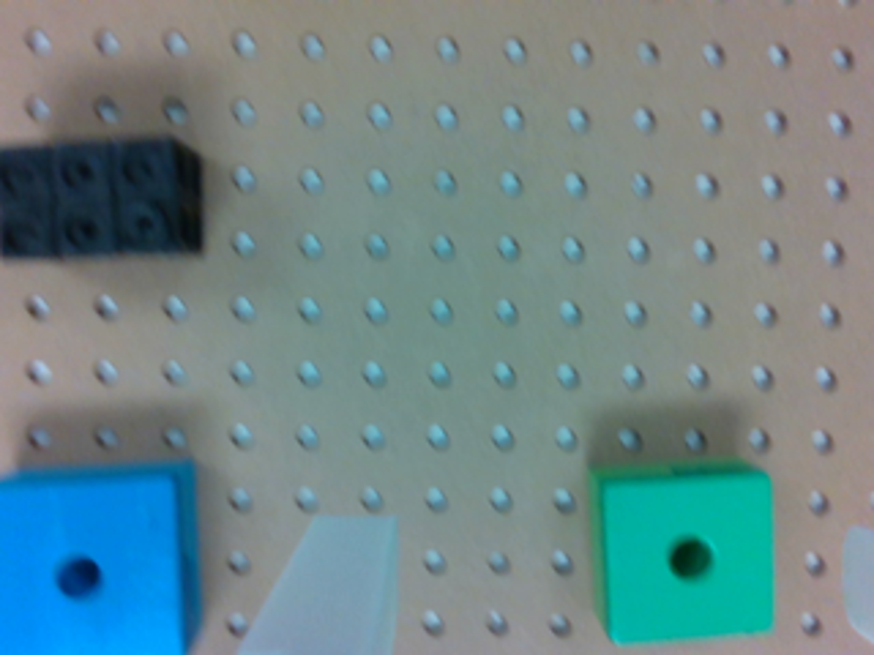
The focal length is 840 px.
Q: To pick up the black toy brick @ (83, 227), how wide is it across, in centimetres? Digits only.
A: 1.9
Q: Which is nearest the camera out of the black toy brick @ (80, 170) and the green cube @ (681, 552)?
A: black toy brick
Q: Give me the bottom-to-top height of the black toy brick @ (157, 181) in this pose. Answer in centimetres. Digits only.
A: 4.2
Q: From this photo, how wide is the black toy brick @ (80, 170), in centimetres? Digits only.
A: 1.7
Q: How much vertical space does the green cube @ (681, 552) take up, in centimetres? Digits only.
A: 3.2
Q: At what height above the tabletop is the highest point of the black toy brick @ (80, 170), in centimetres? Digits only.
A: 3.9
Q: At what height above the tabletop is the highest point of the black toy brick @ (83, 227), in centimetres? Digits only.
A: 4.1
